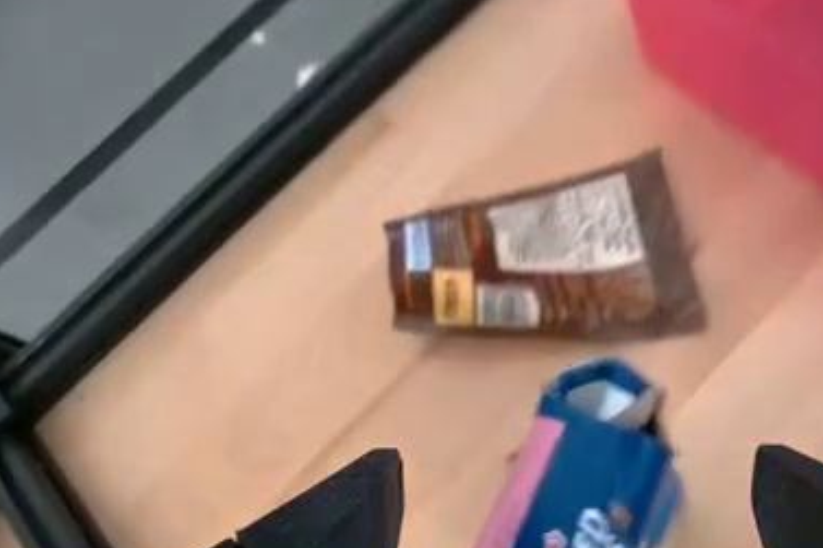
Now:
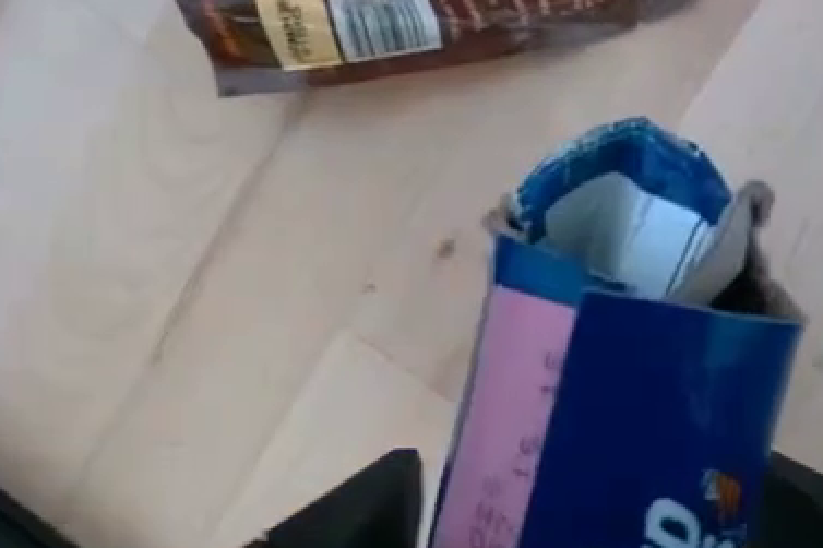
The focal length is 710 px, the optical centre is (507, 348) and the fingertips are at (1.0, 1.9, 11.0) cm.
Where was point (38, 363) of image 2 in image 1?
[196, 485]
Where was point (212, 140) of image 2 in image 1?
[372, 358]
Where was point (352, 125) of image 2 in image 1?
[469, 364]
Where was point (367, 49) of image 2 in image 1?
[491, 319]
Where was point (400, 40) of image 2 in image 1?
[513, 317]
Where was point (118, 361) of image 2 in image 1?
[257, 491]
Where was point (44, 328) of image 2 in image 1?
[211, 461]
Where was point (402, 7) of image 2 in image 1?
[519, 299]
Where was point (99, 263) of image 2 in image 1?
[267, 422]
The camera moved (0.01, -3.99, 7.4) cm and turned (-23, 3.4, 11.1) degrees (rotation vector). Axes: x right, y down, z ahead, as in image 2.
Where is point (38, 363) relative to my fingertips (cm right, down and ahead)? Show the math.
In image 1: (196, 485)
Lens distortion: small
With the camera's turn undone = (196, 485) rotated by (23, -3.4, -11.1) degrees = (154, 261)
Parallax in x = 154 - 38 = 116 px
Pixels from centre = 154 - 507 = -353 px
Depth = (focal length * move right - pixels from centre * move ahead) / parallax = (710 * 0.01 - (-353) * 7.4) / 116 = (7.1 - (-2612.2)) / 116 = 2619.3 / 116 = 22.6 cm
Right of the camera ≈ -15.1 cm
Down from the camera ≈ 0.5 cm
From the fingertips = (right, down, depth) - fingertips = (-15.1, 0.5, 22.6) - (1.0, 1.9, 11.0) = (-16.1, -1.4, 11.6) cm
Between the fingers? no
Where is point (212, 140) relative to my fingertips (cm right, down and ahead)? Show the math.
In image 1: (372, 358)
Lens distortion: small
With the camera's turn undone = (372, 358) rotated by (23, -3.4, -11.1) degrees = (292, 92)
Parallax in x = 292 - 212 = 80 px
Pixels from centre = 292 - 507 = -215 px
Depth = (focal length * move right - pixels from centre * move ahead) / parallax = (710 * 0.01 - (-215) * 7.4) / 80 = (7.1 - (-1591)) / 80 = 1598.1 / 80 = 20.0 cm
Right of the camera = (x - centre x) * depth / focal length = (212 - 507) * 20.0 / 710 = -8.3 cm
Down from the camera = (y - centre y) * depth / focal length = (140 - 348) * 20.0 / 710 = -5.9 cm
From the fingertips = (right, down, depth) - fingertips = (-8.3, -5.9, 20.0) - (1.0, 1.9, 11.0) = (-9.3, -7.8, 9.0) cm
Between the fingers? no
